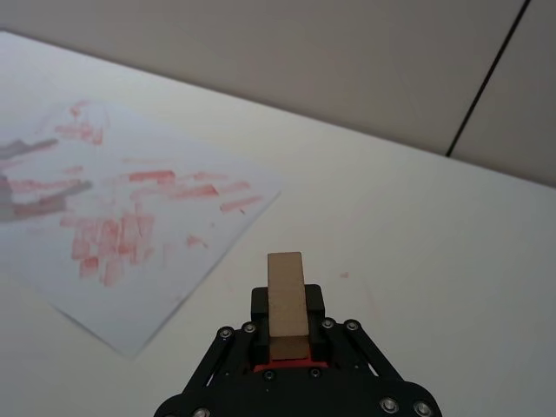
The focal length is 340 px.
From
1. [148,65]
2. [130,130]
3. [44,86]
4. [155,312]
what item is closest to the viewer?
[155,312]

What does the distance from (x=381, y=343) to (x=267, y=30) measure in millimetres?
369

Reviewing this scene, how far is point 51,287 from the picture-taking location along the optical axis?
252 millimetres

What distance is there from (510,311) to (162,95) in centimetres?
44.5

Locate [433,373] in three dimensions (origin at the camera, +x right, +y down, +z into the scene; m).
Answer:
(0.106, 0.114, 0.235)

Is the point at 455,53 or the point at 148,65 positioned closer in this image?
the point at 455,53

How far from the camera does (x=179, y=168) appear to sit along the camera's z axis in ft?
1.147

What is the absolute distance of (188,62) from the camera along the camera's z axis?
47.3 cm

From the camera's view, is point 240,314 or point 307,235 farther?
point 307,235

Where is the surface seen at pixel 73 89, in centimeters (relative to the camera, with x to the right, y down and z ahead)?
(-26.1, -15.0, 42.7)

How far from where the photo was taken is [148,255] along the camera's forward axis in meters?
0.277

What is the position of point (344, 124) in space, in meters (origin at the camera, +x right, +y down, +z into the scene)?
(0.086, -0.112, 0.455)

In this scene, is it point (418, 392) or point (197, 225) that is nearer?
point (418, 392)

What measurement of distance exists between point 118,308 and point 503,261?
13.01 inches

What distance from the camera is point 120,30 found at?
47.7cm

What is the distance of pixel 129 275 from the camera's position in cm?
26.4

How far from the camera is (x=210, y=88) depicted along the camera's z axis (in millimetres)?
485

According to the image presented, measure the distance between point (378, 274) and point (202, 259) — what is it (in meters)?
0.147

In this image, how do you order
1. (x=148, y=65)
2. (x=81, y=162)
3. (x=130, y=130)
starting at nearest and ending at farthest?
(x=81, y=162)
(x=130, y=130)
(x=148, y=65)

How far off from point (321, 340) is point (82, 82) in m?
0.463

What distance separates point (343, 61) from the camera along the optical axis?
0.409 metres

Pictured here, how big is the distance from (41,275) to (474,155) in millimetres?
472

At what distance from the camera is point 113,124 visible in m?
0.387
